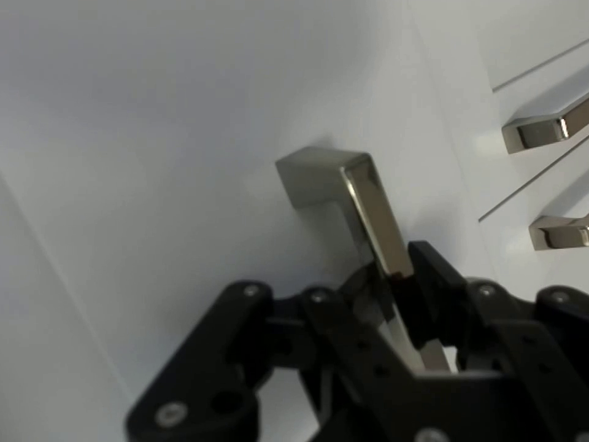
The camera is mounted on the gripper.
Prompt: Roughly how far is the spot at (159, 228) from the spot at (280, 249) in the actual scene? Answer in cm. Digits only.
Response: 4.2

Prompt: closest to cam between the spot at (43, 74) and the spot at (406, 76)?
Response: spot at (43, 74)

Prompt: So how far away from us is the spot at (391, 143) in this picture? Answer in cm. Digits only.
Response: 18.8

